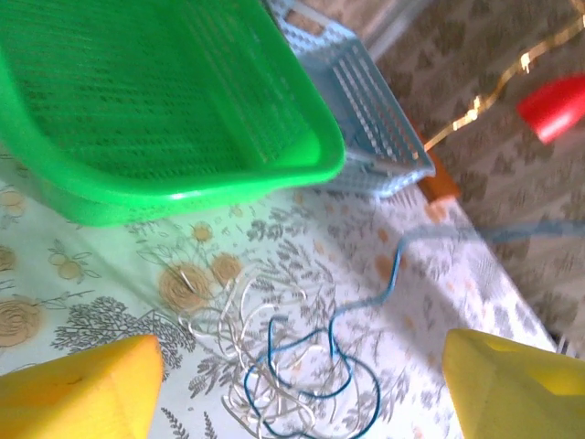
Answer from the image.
**Question:** Is the horizontal gap from the blue basket seen at x=388, y=159 to the right edge bigger than half the image width? Format: JSON
**Answer:** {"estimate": "no"}

**Question:** Would pulling the green basket seen at x=147, y=109 to the right bring it closer to the centre of the photo? Format: JSON
**Answer:** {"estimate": "yes"}

